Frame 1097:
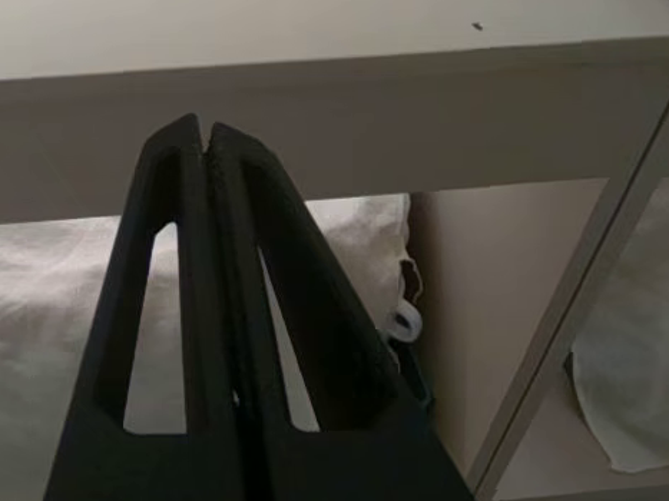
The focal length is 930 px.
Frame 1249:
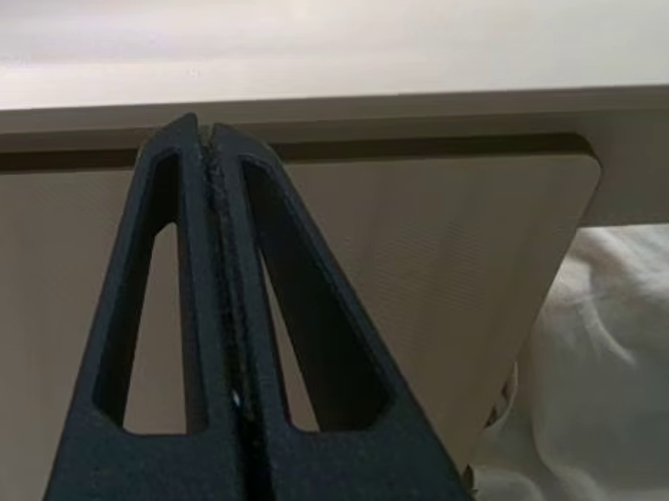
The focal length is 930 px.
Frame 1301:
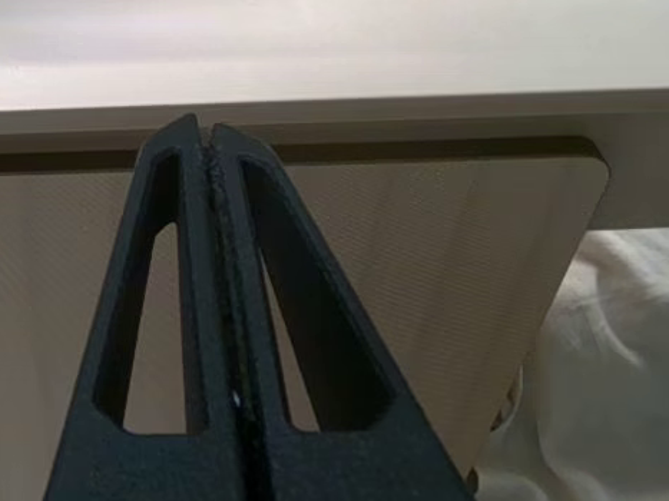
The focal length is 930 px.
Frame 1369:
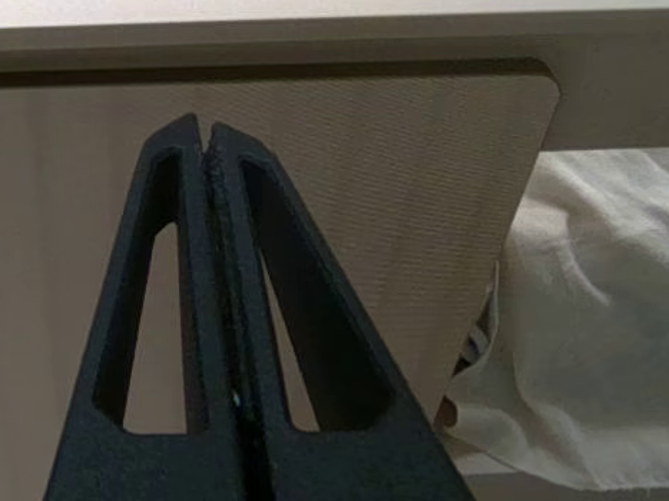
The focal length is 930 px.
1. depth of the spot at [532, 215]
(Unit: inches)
34.2
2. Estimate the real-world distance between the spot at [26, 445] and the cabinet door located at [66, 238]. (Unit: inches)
9.6
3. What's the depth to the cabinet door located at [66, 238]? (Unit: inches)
21.7
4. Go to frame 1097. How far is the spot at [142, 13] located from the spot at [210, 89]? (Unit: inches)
2.2
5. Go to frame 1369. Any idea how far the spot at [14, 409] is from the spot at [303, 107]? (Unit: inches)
13.3
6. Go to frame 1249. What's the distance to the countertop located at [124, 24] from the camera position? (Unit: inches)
17.9
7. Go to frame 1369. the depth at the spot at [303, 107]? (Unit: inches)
20.3
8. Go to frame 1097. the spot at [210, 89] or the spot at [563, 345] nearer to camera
spot at [210, 89]
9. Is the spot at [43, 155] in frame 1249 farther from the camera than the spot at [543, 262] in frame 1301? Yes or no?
no
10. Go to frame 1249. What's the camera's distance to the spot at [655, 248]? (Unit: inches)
33.6
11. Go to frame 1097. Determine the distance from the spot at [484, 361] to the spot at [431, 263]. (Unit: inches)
4.0
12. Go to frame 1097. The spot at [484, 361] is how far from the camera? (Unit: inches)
30.7
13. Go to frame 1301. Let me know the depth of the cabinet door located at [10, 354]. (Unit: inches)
20.2
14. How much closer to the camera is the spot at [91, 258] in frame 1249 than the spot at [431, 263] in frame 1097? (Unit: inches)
14.6
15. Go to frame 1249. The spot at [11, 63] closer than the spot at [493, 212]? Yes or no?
yes
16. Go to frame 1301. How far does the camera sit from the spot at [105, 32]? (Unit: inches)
17.6
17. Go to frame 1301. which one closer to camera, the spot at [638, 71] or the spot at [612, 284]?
spot at [638, 71]
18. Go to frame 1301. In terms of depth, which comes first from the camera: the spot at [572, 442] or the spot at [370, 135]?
spot at [370, 135]
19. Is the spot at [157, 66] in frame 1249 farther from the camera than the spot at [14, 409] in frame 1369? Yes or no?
no
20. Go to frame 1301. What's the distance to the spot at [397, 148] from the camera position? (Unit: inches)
18.4
